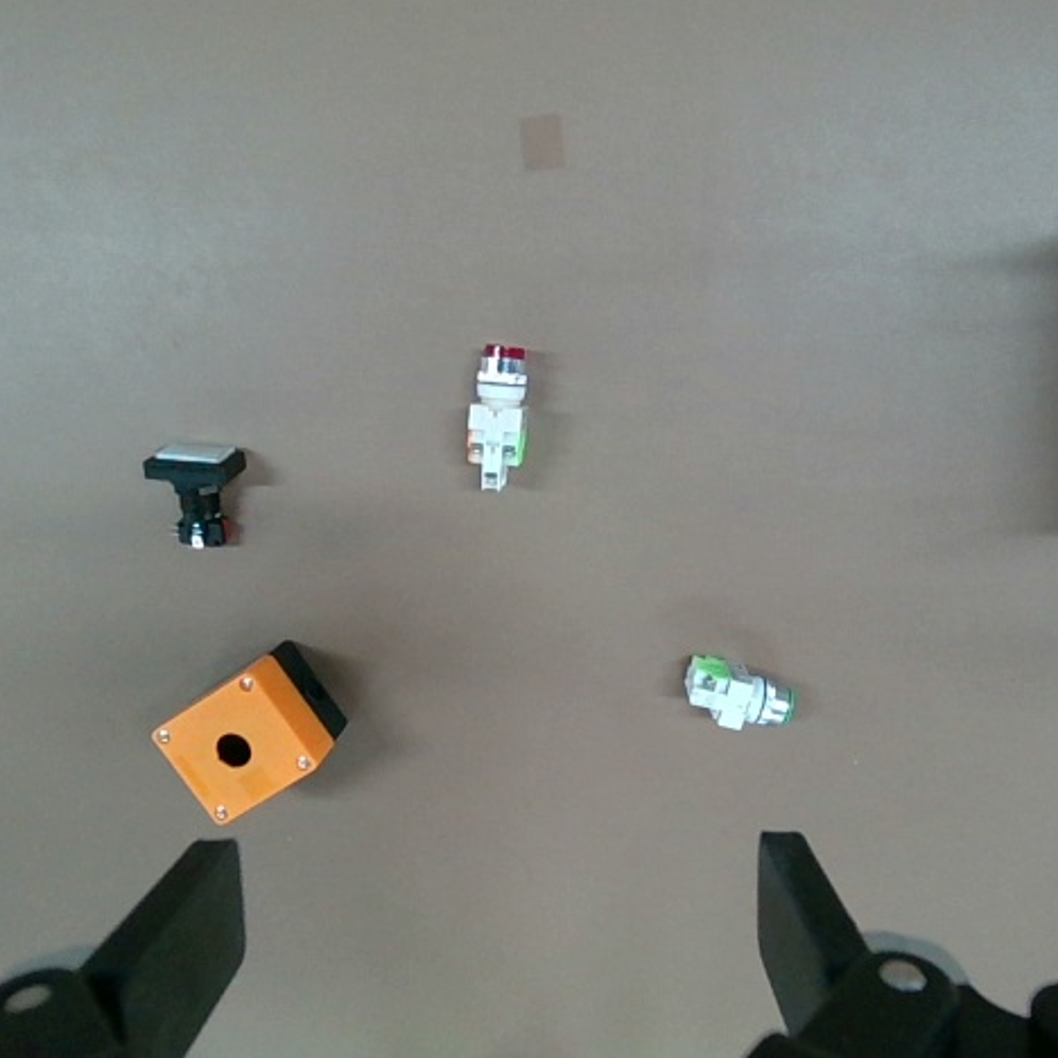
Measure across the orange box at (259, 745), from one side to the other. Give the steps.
Real size ≈ 7.3 cm
Opposite edges: (219, 685), (287, 786)
Size in pixels = √((287 - 219)² + (786 - 685)²) = 122 px
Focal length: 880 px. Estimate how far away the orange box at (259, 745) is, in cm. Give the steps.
Depth = focal length · real size / size in pixels = 880 · 7.3 / 122 = 52.7 cm
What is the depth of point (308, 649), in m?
0.57
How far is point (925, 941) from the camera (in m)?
0.59
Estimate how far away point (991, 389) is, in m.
0.51
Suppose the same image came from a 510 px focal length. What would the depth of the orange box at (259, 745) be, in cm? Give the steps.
Depth = focal length · real size / size in pixels = 510 · 7.3 / 122 = 30.5 cm
